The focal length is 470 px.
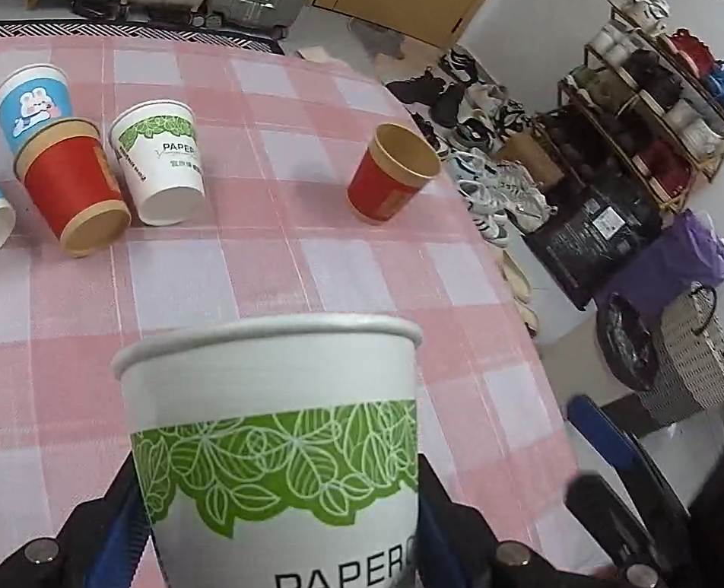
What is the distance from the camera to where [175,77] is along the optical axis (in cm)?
47.1

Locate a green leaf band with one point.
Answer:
(284, 465)

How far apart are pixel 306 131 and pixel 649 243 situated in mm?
1525

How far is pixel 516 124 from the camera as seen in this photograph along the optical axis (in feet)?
6.668

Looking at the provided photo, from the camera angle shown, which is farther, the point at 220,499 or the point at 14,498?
the point at 14,498

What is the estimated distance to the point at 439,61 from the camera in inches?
92.30

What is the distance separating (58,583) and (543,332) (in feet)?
4.928

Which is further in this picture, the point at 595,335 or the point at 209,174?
the point at 595,335

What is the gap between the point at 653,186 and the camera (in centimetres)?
147.7

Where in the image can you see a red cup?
(393, 173)

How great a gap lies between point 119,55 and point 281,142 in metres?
0.233

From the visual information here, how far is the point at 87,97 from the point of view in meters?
0.391

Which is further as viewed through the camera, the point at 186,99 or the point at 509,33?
the point at 509,33

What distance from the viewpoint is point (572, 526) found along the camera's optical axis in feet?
1.347

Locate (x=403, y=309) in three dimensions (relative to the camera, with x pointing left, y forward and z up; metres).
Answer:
(-0.039, 0.439, -0.014)

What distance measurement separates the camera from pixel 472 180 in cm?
139.8

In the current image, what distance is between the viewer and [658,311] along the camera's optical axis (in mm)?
1324

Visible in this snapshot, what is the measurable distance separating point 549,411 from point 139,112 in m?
0.493

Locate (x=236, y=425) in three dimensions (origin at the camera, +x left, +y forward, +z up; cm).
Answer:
(2.1, 7.4, -2.2)
